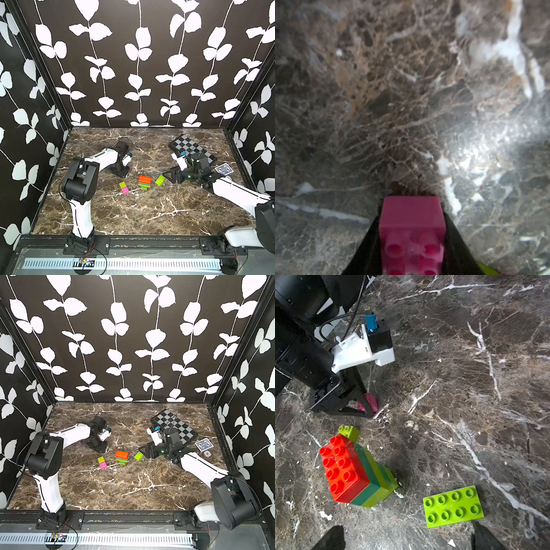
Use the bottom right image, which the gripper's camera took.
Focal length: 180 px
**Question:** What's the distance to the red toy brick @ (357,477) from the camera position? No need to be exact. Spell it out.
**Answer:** seventeen centimetres

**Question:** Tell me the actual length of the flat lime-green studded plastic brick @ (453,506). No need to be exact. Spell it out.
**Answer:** six centimetres

